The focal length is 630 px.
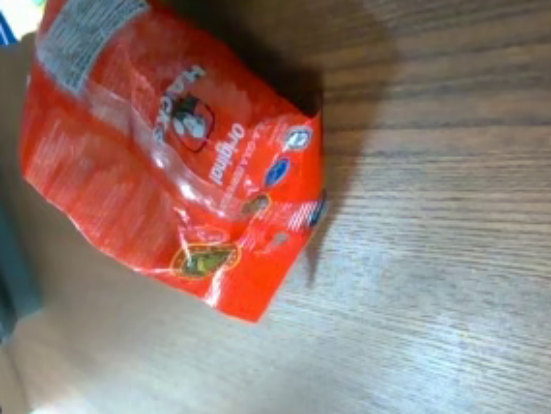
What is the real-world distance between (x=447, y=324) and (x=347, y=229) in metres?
0.050

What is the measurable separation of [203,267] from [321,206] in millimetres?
51

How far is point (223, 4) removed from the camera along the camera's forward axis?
243mm

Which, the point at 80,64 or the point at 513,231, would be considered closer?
the point at 513,231

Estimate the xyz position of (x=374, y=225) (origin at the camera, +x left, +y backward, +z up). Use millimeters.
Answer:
(-35, -223, -6)

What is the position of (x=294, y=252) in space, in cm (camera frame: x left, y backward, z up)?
(-0.8, -24.1, -1.7)

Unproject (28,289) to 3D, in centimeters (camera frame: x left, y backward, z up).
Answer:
(25.9, -67.0, -8.6)

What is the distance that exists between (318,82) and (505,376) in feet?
0.379

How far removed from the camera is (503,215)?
17.8 cm

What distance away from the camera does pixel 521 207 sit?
0.172m

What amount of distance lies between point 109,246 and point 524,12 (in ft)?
0.571

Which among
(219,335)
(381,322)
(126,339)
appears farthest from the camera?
(126,339)

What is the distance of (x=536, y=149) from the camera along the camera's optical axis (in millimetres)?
162

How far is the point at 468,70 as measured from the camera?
0.552 ft

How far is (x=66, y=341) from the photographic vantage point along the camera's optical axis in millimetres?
659

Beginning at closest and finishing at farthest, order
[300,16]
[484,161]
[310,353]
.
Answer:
[484,161]
[300,16]
[310,353]

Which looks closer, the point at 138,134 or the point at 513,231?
the point at 513,231

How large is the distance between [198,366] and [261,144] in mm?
235

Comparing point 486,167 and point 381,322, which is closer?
point 486,167

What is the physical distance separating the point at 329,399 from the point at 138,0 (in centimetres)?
19.1

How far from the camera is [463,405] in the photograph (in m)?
0.222

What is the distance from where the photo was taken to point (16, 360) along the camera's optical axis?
0.951m

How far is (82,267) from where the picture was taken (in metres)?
0.519
